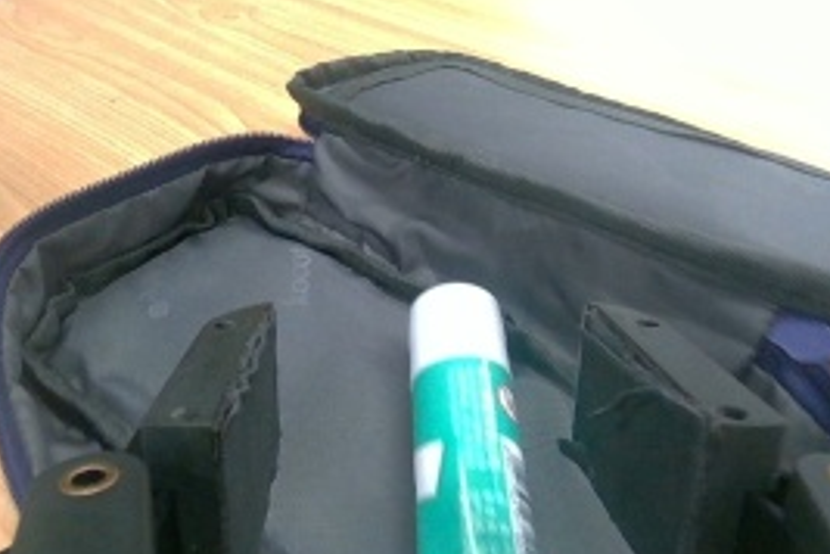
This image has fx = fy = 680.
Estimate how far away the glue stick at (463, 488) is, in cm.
14.9
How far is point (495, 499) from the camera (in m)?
0.139
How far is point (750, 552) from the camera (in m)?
0.071
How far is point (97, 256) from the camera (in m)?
0.217
